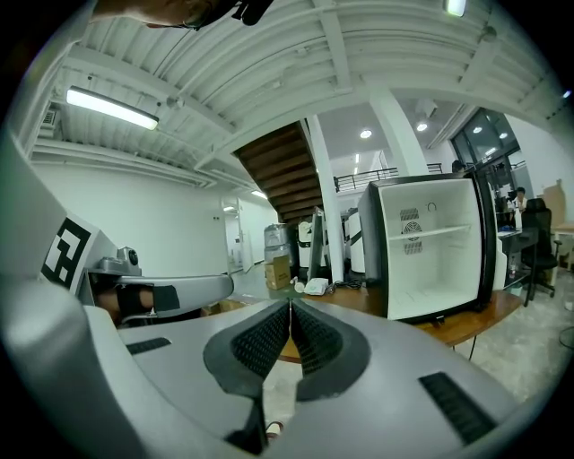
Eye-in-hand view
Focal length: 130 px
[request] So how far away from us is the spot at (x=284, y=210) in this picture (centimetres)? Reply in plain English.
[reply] The z-distance from the camera to the spot at (x=284, y=210) is 419.3 cm.
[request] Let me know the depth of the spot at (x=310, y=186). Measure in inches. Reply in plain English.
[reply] The z-distance from the camera to the spot at (x=310, y=186) is 129.9 in.
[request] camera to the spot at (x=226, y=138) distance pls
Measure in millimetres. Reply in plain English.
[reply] In this image, the depth of the spot at (x=226, y=138) is roughly 2235 mm.
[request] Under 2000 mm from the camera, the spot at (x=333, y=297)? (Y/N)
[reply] Y
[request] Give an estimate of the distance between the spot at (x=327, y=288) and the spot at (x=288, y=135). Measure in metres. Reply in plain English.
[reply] The Euclidean distance from the spot at (x=327, y=288) to the spot at (x=288, y=135) measures 2.780 m.
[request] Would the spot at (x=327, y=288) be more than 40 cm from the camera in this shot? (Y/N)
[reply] Y
